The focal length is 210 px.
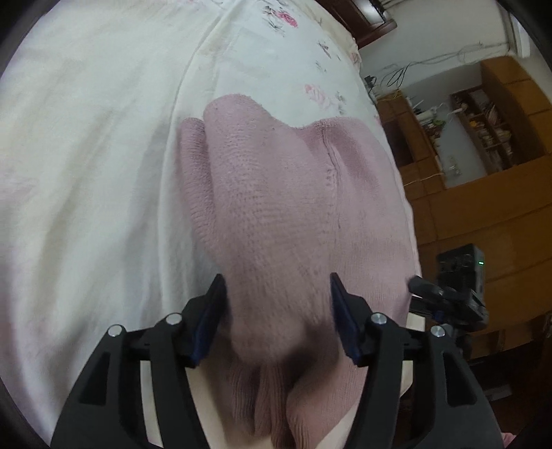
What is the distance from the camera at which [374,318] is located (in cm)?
7.1

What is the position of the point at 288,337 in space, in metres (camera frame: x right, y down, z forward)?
(0.005, 0.048, 0.085)

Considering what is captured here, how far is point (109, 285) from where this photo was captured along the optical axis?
0.234 ft

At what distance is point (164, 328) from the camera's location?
0.063m

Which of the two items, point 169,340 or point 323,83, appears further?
point 323,83

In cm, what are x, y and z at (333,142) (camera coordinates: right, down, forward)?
(4.6, -7.0, 15.8)

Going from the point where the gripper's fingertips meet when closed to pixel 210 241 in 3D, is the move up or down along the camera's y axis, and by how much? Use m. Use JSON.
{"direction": "up", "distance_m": 0.028}

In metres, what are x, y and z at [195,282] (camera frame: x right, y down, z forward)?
(-0.043, 0.029, 0.104)

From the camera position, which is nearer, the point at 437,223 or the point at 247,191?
the point at 247,191

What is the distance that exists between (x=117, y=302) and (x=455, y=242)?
172.3cm

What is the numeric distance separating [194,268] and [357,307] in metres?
0.083

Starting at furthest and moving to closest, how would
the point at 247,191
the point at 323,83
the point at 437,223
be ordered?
the point at 437,223 > the point at 323,83 > the point at 247,191

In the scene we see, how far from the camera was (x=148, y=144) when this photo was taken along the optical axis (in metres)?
0.105

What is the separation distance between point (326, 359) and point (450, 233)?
1634 millimetres

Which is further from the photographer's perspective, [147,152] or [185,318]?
[147,152]

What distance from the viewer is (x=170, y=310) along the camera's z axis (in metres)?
0.089

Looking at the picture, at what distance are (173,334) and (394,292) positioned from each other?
0.542 ft

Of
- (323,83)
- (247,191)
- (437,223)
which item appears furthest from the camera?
(437,223)

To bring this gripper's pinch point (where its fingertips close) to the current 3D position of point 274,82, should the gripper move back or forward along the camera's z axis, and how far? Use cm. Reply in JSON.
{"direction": "forward", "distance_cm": 10.0}

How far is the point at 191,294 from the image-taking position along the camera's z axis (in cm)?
10.0

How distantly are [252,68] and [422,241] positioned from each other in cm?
159.1

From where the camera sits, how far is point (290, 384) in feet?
0.289

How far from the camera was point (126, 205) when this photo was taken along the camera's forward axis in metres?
0.088

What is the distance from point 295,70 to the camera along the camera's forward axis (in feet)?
0.960

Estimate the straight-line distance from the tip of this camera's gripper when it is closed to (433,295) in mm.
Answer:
147

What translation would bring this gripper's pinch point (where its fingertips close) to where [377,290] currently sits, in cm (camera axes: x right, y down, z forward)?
(7.7, 1.3, 1.2)

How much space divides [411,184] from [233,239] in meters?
1.798
